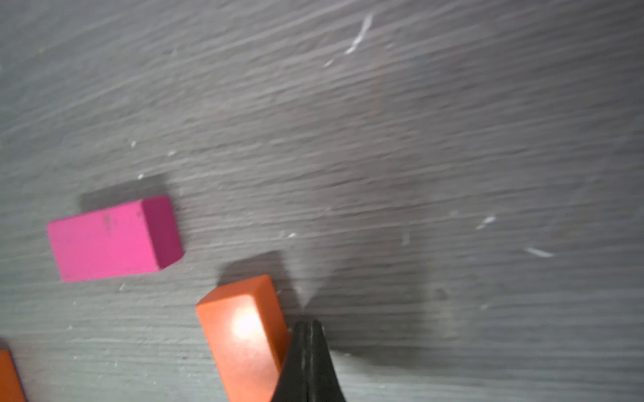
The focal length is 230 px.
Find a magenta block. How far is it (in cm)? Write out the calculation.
Location: (119, 240)
Endpoints: (107, 208), (123, 275)
Span in pixels = √((123 - 107)² + (275 - 208)²) = 69 px
Real span ≈ 2.8 cm
Distance from the camera = focal length · real span / span in pixels = 230 · 2.8 / 69 = 9.3 cm
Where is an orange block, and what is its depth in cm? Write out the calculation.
Location: (238, 312)
Endpoints: (213, 354), (287, 330)
Span in pixels = √((287 - 213)² + (354 - 330)²) = 78 px
Real span ≈ 3.0 cm
Distance from the camera = focal length · real span / span in pixels = 230 · 3.0 / 78 = 8.8 cm
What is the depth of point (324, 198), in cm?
8.7
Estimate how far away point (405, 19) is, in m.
0.072
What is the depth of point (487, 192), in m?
0.074
